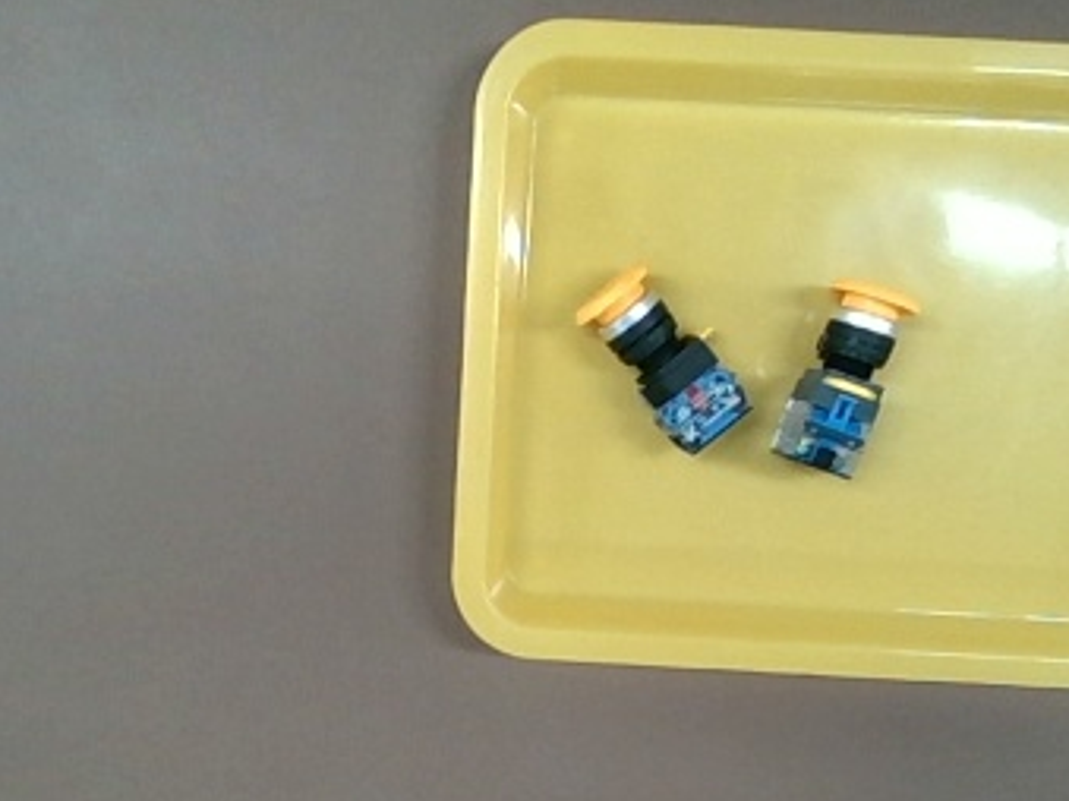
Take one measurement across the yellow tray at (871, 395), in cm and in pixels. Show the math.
True size ≈ 26.3 cm
Edges: (857, 672), (890, 39)
Size in the image = √((890 - 857)² + (672 - 39)²) = 634 px
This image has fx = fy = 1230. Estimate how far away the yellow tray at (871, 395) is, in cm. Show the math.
Distance from the camera = focal length × true size / size in the image = 1230 × 26.3 / 634 = 51.0 cm
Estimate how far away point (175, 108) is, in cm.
52.5
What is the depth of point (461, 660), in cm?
56.4
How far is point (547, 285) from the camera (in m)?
0.535
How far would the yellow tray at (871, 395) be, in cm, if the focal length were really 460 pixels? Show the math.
Distance from the camera = focal length × true size / size in the image = 460 × 26.3 / 634 = 19.1 cm
